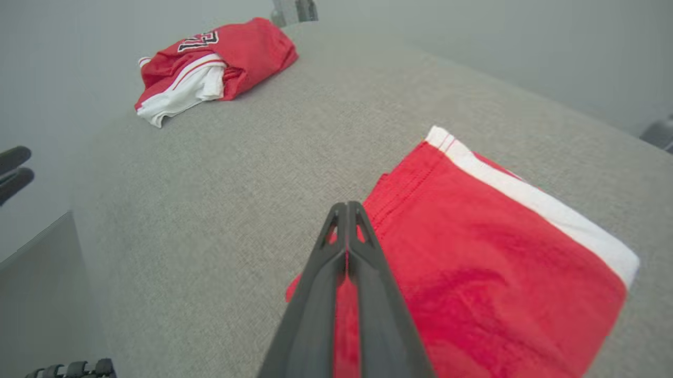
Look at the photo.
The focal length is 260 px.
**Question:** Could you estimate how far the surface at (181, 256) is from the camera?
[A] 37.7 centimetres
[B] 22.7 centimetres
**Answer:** B

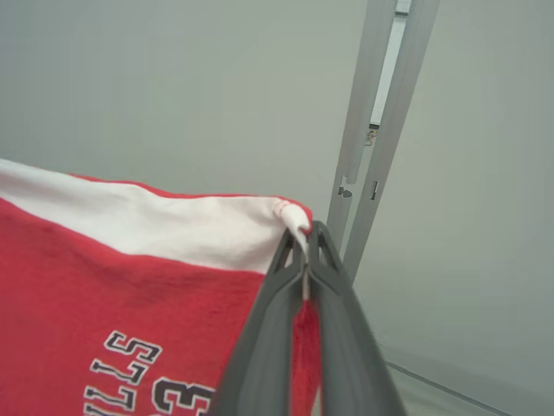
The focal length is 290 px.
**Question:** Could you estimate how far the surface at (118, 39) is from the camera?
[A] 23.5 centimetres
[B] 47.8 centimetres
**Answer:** B

